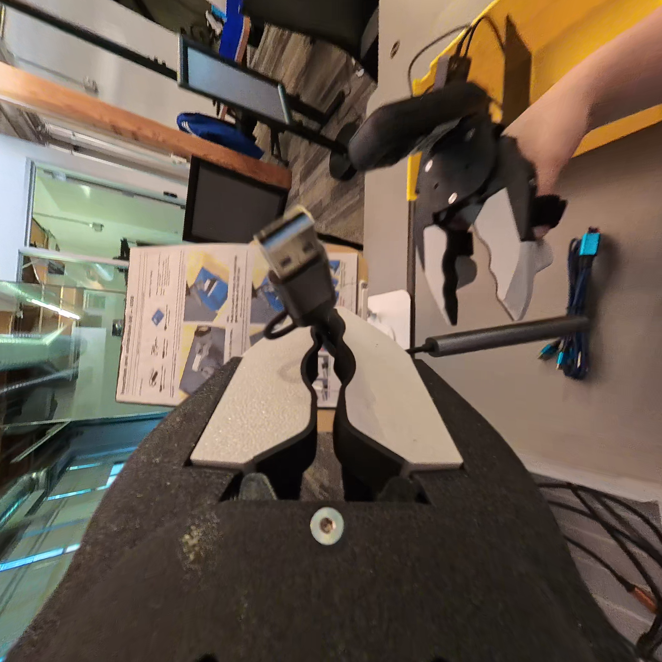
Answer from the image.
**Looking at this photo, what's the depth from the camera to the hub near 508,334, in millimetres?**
168 millimetres from the camera.

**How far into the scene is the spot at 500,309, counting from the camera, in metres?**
The camera is 0.438 metres from the spot at 500,309.

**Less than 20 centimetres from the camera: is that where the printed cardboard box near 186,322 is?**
Nope

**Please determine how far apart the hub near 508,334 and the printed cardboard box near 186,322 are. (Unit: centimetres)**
It comes to 48.2 centimetres.

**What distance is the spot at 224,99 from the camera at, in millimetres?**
Estimated at 741 millimetres.

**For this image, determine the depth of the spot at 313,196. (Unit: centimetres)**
Maybe 255.5 centimetres.

